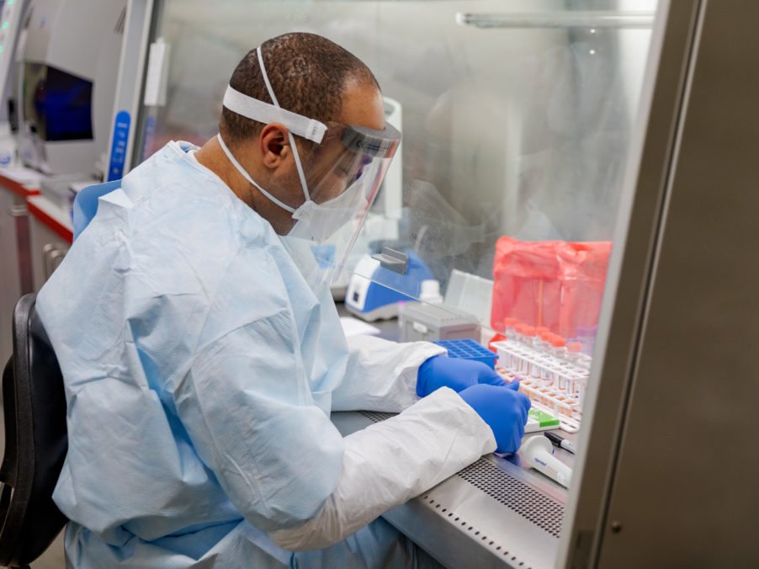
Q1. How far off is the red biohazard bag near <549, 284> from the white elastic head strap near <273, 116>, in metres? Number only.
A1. 0.54

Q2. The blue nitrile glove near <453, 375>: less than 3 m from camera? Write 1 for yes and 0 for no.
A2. 1

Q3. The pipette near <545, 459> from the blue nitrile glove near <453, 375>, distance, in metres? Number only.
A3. 0.23

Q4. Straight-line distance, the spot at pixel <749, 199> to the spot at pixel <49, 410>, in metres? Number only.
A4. 0.93

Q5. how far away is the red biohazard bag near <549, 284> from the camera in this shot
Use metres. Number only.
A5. 1.81

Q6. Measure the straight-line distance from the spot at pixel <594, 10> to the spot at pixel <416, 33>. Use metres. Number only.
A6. 0.36

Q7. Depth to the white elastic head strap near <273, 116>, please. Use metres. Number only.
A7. 1.53

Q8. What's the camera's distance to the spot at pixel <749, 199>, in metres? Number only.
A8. 1.25

